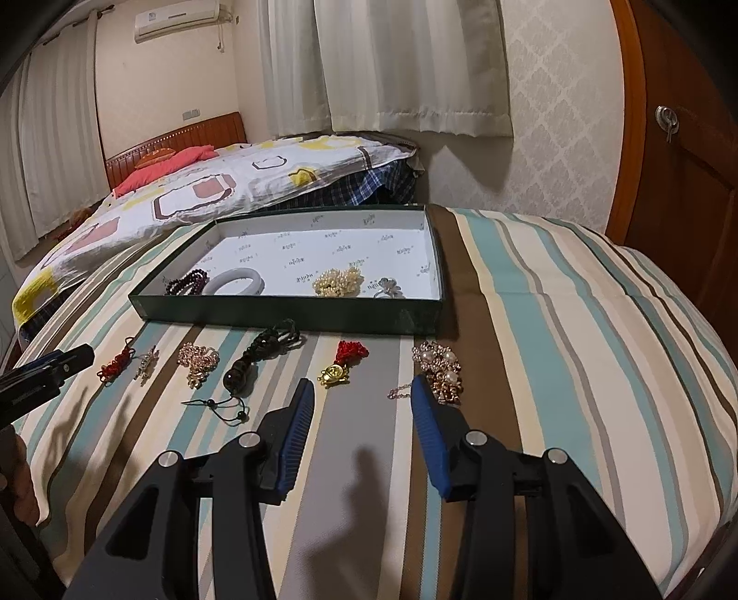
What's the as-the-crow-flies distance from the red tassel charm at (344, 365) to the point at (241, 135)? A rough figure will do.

2907 mm

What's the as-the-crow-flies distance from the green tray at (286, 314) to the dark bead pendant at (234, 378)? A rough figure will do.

67 mm

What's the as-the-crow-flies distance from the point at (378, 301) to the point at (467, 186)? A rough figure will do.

871 mm

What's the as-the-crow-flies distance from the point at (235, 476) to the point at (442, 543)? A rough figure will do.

110 mm

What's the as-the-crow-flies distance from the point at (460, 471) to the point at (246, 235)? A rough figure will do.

436 mm

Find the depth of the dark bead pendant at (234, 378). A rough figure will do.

181 mm

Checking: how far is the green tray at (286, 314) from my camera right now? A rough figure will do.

221 mm

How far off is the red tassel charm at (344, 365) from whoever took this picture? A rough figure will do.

198 mm

